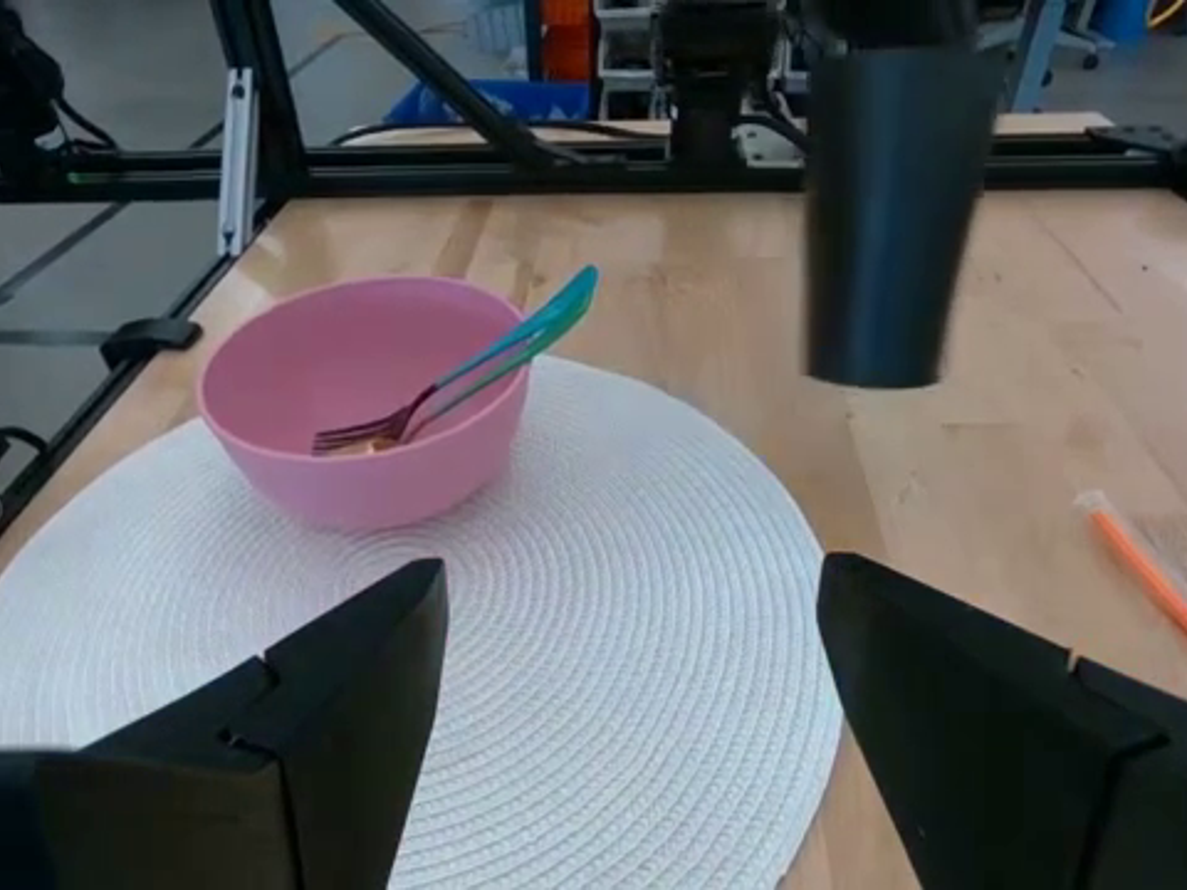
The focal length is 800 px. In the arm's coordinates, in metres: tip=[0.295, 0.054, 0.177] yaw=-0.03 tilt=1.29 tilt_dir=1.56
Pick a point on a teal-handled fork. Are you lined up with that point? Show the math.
Teal-handled fork: pixel (498, 359)
Where the gripper would land if it went straight down: below the image
Error right in the image: about -0.042 m
Error up in the image: about 0.238 m
Image right, in the arm's axes = (cos(yaw), sin(yaw)) = (cos(-0.03), sin(-0.03)) = (1.000, -0.030)
Image up, in the arm's axes = (-sin(yaw), cos(yaw)) = (0.030, 1.000)
Move = error right * image right + error up * image up = -0.042 * (1.000, -0.030) + 0.238 * (0.030, 1.000) = (-0.035, 0.239) m
New position = tip + move = (0.295, 0.054) + (-0.035, 0.239) = (0.260, 0.293) m
Distance to move = sqrt((-0.035)^2 + 0.239^2) = 0.242 m
Lined up (within 0.02 m)? 0.242 >= 0.02, so no
